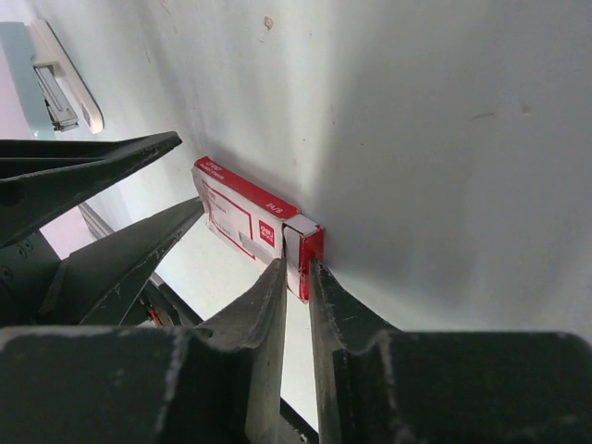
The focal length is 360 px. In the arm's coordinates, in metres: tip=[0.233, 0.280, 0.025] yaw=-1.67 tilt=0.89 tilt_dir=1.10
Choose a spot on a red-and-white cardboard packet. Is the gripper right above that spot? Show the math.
Red-and-white cardboard packet: at (250, 217)
Where the gripper would land: (297, 264)
Error right in the image ≈ -0.025 m
Error up in the image ≈ 0.013 m
Image right, in the arm's axes = (cos(yaw), sin(yaw)) = (cos(-1.67), sin(-1.67)) = (-0.099, -0.995)
Image up, in the arm's axes = (-sin(yaw), cos(yaw)) = (0.995, -0.099)
Move = error right * image right + error up * image up = -0.025 * (-0.099, -0.995) + 0.013 * (0.995, -0.099) = (0.015, 0.024) m
Target = tip + move = (0.233, 0.280) + (0.015, 0.024) = (0.248, 0.304) m
Length of the move = sqrt(0.015^2 + 0.024^2) = 0.028 m
Lined up (within 0.02 m)? 0.028 >= 0.02, so no
